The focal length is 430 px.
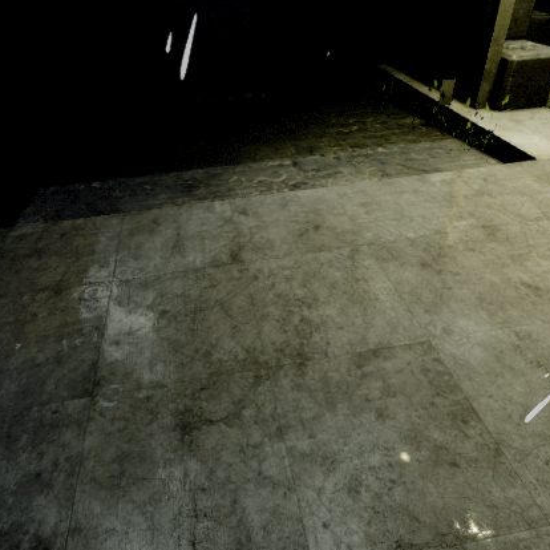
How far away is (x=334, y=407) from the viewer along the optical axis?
116 inches

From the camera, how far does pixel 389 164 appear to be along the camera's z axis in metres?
7.00

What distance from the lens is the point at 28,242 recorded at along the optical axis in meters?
4.46

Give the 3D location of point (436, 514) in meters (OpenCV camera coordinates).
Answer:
(0.85, 1.26, 2.47)

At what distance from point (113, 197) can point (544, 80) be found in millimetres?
7602

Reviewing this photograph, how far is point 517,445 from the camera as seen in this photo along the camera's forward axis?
109 inches

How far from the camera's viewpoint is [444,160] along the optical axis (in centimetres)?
704

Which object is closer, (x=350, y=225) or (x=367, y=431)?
(x=367, y=431)

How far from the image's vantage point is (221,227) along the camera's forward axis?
4.59 m

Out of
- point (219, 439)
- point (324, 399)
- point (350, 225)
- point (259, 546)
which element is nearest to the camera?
point (259, 546)

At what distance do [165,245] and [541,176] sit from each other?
15.0 feet

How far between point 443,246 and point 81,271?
11.6ft

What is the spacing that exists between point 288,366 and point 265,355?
0.66ft

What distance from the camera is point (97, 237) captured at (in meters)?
4.51

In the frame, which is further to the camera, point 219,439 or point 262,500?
point 219,439

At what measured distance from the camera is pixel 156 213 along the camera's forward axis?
15.9 feet

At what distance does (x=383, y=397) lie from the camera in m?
3.00

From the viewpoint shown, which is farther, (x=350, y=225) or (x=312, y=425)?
(x=350, y=225)

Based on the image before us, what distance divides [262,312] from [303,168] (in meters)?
4.05

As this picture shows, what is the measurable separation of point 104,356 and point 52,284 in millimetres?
1147

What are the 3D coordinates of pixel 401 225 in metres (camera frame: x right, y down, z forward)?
(1.33, -0.55, 4.55)

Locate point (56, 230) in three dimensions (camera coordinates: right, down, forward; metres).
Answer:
(-2.47, -0.51, 4.63)

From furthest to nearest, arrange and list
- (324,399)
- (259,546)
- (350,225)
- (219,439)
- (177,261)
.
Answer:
(350,225)
(177,261)
(324,399)
(219,439)
(259,546)
